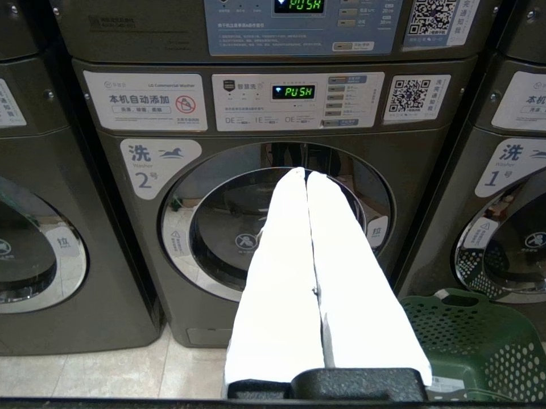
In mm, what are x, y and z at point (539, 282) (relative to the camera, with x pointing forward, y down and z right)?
(1022, 213, 731)

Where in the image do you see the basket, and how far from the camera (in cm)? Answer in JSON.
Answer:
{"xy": [476, 347], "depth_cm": 118.3}

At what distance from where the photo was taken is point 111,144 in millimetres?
685

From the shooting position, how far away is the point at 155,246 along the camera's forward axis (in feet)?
2.92

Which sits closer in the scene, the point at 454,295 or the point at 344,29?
the point at 344,29

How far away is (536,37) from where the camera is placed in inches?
22.88

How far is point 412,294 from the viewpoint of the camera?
43.23 inches

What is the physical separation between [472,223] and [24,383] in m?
1.39

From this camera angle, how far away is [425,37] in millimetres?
577

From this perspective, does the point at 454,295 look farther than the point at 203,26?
Yes

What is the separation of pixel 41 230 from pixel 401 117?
78.5cm

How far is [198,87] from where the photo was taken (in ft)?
1.98

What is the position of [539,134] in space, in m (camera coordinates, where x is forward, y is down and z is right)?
(0.686, -0.129, 0.488)

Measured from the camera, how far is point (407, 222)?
2.951 ft

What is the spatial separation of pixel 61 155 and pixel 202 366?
2.730 feet

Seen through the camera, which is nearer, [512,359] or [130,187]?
[130,187]

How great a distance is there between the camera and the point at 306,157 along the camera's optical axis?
726 millimetres

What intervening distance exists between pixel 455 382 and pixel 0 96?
4.608 ft
